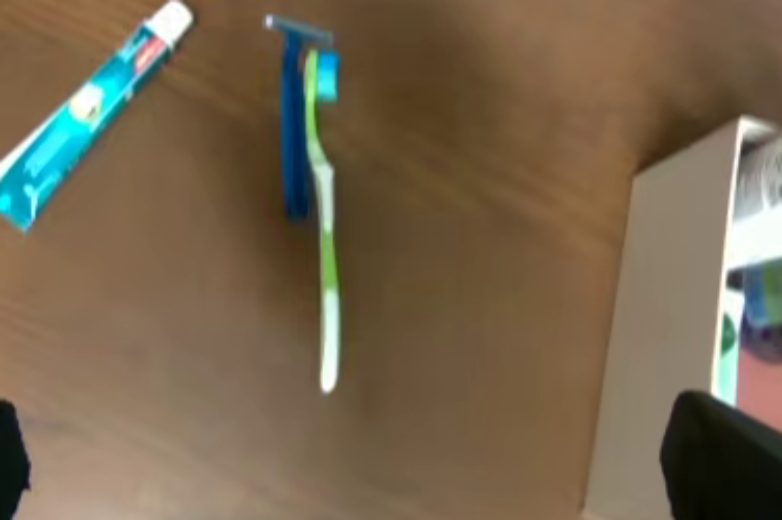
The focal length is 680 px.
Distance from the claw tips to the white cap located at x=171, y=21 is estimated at 31.5 centimeters.
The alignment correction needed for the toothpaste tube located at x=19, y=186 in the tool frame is 15.7 centimeters to the left and 7.7 centimeters down.
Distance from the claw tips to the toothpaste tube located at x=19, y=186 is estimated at 29.5 centimeters.
